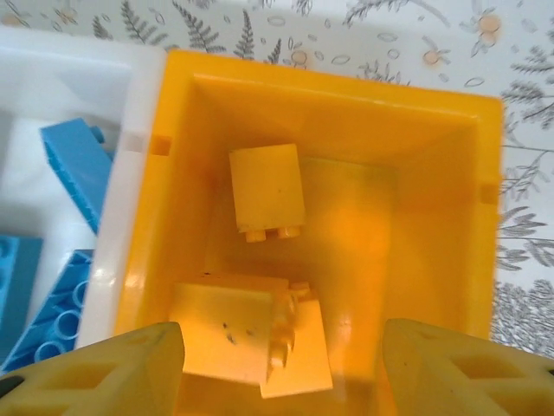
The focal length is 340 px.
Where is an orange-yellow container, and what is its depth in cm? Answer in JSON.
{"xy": [401, 169], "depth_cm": 18.2}
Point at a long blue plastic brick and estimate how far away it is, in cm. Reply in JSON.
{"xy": [78, 158], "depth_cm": 15.4}
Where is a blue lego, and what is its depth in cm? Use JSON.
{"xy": [50, 335], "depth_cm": 15.8}
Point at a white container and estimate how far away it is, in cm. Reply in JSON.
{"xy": [58, 78], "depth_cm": 12.8}
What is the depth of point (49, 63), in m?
0.12
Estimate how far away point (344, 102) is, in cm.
11.8
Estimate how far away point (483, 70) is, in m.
0.20
